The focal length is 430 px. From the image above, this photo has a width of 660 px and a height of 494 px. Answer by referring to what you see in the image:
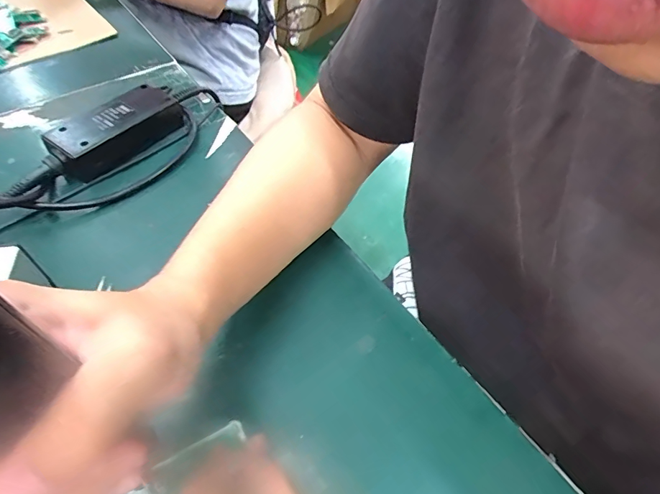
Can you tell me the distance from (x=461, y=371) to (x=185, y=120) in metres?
0.355

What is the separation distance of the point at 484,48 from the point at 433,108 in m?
0.044

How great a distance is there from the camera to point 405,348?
0.299 meters

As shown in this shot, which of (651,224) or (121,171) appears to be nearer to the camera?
(651,224)

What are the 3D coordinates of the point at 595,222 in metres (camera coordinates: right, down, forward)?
(0.121, -0.011, 0.197)

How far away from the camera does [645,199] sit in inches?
6.86

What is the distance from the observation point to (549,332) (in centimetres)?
26.5

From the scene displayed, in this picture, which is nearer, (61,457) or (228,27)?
(61,457)

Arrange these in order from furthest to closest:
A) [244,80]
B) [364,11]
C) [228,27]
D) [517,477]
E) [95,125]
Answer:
1. [244,80]
2. [228,27]
3. [95,125]
4. [364,11]
5. [517,477]

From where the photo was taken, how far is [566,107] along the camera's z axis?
208mm

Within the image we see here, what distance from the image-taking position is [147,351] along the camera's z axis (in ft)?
0.502

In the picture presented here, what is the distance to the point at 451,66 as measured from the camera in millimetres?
251

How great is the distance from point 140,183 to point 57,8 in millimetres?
491

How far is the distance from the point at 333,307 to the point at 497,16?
0.205 meters

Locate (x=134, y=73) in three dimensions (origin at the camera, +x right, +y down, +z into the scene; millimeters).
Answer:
(-228, -202, 501)

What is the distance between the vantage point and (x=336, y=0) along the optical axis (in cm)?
178.1

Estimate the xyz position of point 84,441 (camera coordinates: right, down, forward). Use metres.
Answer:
(-0.073, 0.058, 0.129)

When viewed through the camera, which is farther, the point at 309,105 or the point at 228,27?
the point at 228,27

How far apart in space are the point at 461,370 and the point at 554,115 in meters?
0.167

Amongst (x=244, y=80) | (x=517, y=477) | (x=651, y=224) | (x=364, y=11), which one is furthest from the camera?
(x=244, y=80)

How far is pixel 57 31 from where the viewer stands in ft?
1.794

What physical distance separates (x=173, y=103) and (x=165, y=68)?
0.363 feet

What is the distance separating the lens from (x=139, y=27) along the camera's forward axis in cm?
53.5
